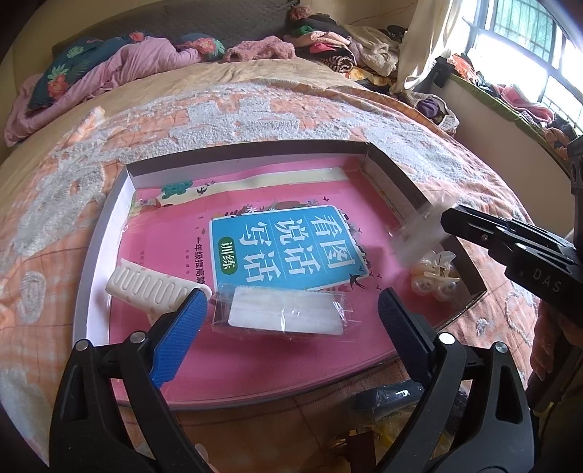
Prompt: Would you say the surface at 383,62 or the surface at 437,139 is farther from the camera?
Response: the surface at 383,62

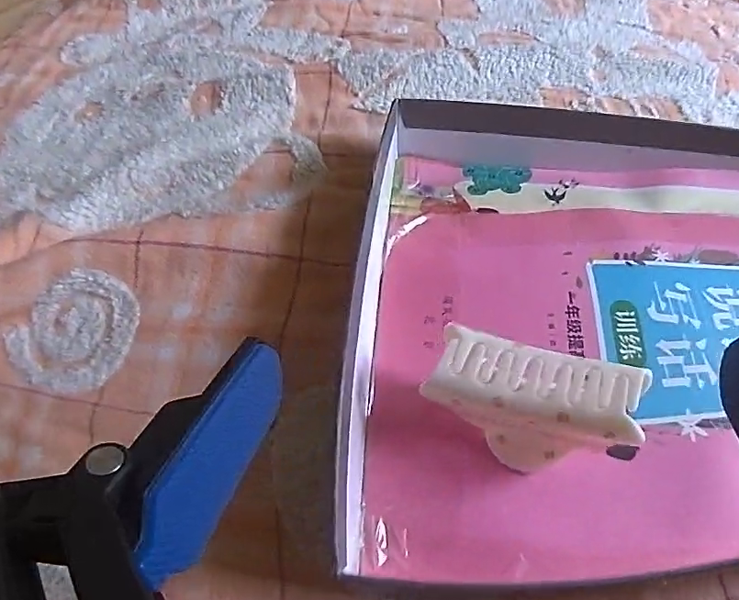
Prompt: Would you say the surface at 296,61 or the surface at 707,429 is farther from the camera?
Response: the surface at 296,61

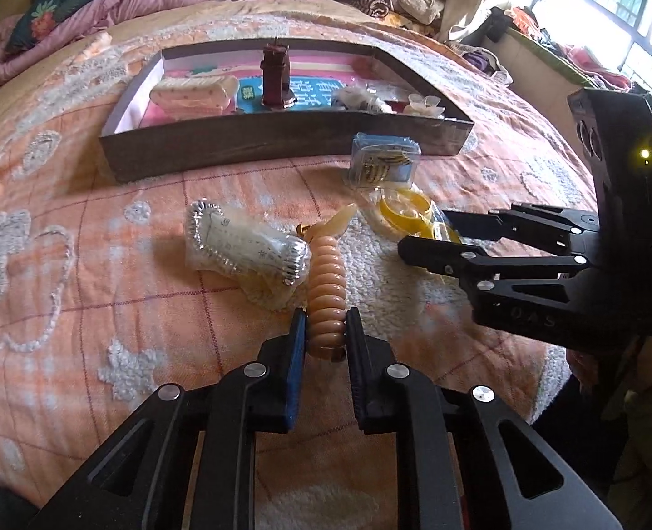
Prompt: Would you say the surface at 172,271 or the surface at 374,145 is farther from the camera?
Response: the surface at 374,145

